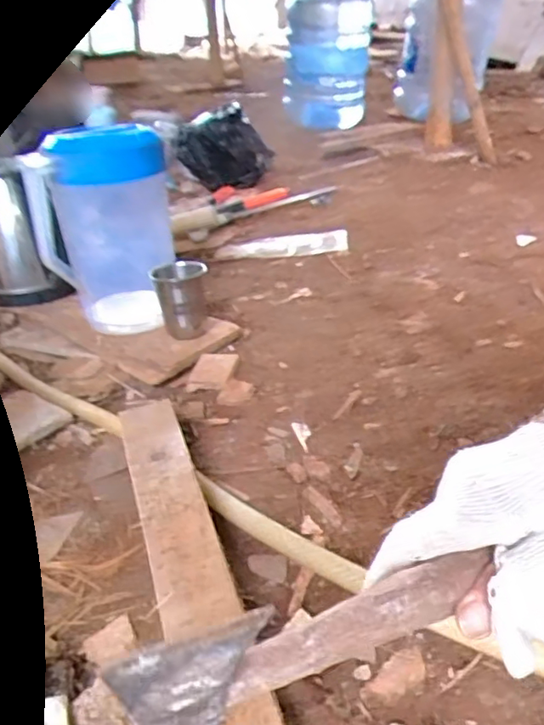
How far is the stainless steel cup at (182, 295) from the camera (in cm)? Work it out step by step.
Edges: (180, 260), (180, 340)
Real size ≈ 11.2 cm
Apparent size = 340 - 260 = 80 px
Focal length ≈ 580 px
Distance from the camera = focal length × real size / apparent size = 580 × 11.2 / 80 = 81.2 cm
